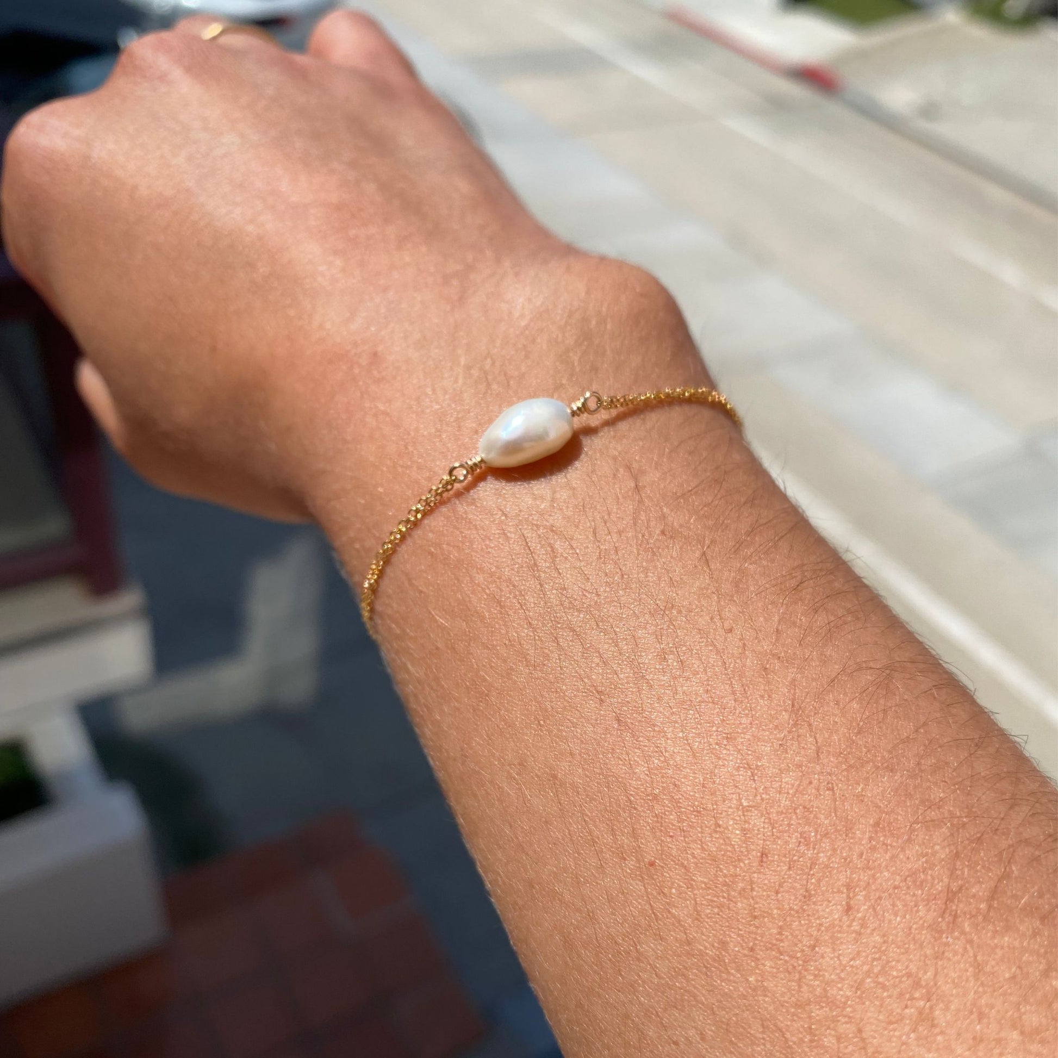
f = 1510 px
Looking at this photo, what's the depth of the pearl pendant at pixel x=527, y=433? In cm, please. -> About 20.8 centimeters
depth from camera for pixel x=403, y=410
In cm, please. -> About 22.4 centimeters
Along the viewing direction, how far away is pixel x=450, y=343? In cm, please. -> About 22.8 centimeters
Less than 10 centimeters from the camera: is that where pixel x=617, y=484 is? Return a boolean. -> False
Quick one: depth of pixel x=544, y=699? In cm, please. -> About 19.8 centimeters
